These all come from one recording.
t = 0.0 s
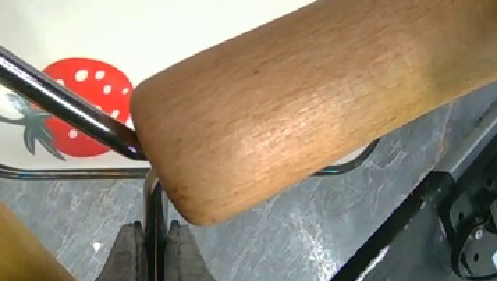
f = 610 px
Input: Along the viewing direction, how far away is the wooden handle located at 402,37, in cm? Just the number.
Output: 9.5
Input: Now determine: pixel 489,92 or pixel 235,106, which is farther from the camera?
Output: pixel 489,92
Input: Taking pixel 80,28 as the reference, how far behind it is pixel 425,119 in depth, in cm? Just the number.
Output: 16.8
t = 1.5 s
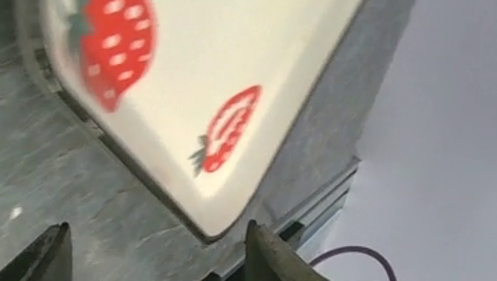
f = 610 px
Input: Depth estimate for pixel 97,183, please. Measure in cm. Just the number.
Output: 24.1
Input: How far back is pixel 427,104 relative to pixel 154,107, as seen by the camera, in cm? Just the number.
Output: 48.3
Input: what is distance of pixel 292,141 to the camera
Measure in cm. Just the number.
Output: 48.2
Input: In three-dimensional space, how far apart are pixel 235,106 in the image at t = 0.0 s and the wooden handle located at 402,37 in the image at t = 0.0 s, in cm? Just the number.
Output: 2.7
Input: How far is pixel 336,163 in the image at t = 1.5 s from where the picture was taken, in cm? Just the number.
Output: 67.2
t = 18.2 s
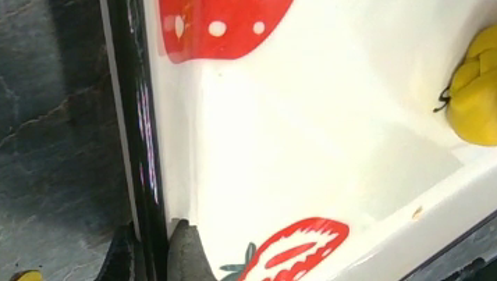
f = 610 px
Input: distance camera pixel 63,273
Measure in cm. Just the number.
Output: 14.4
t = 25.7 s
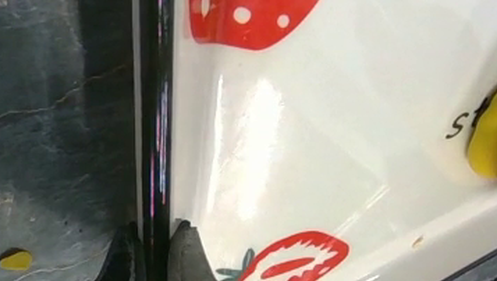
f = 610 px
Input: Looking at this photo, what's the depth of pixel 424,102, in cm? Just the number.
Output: 19.3
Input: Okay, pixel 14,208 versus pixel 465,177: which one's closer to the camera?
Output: pixel 14,208
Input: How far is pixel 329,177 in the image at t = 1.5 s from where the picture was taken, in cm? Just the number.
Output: 66.1
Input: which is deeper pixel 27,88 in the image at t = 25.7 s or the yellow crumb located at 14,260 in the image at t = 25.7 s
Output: yellow crumb located at 14,260 in the image at t = 25.7 s
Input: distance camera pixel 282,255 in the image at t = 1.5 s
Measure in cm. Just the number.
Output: 12.2
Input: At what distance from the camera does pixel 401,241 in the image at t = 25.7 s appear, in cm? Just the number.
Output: 26.3
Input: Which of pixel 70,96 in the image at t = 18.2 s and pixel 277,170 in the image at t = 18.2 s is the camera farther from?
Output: pixel 277,170 in the image at t = 18.2 s
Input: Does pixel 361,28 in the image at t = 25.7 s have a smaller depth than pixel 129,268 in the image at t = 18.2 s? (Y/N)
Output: N.
